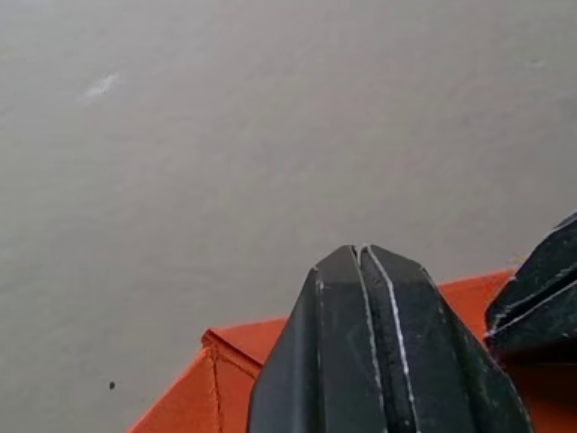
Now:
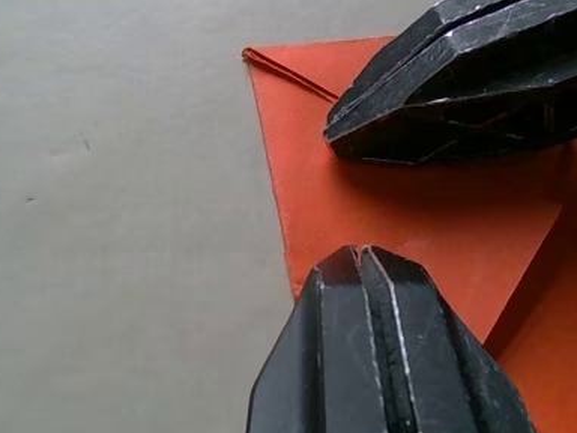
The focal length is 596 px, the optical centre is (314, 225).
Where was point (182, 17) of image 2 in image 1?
out of view
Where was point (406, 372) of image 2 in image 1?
on the gripper
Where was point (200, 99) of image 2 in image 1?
out of view
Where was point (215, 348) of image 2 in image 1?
out of view
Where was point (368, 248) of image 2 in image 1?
on the gripper
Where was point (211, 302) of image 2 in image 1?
out of view
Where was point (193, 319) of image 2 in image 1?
out of view
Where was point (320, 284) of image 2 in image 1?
on the gripper
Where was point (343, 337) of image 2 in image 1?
on the gripper
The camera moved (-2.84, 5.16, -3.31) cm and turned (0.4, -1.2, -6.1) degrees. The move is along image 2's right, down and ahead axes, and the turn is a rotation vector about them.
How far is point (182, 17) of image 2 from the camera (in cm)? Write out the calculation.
Same point in image 1: out of view, so can't triangulate
Depth ~ 13.8 cm
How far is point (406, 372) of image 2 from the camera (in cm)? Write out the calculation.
Same point in image 1: it moves with the camera, so can't triangulate
Depth ~ 6.4 cm
